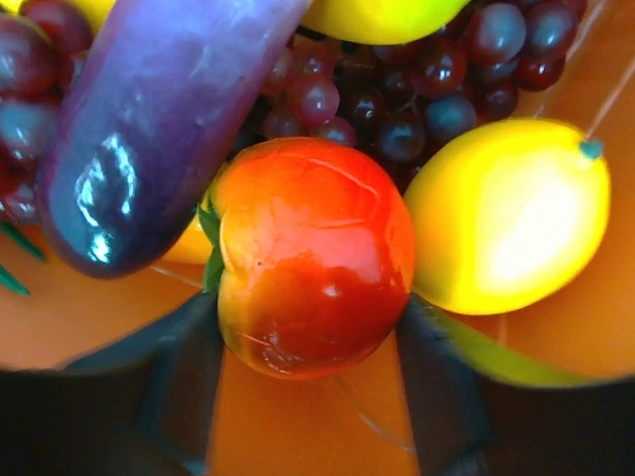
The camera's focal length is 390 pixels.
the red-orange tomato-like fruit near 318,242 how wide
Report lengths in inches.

2.1 in.

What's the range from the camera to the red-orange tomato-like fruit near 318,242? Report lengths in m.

0.098 m.

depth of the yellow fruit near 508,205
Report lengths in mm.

122 mm.

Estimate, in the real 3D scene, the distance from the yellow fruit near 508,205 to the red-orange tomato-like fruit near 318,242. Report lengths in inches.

2.6 in.

